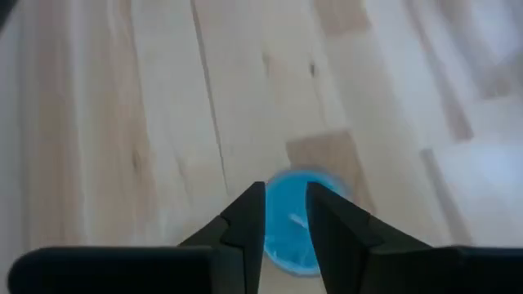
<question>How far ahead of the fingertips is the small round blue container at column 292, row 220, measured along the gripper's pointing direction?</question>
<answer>0.7 in</answer>
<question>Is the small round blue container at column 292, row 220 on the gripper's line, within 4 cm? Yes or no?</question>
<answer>yes</answer>
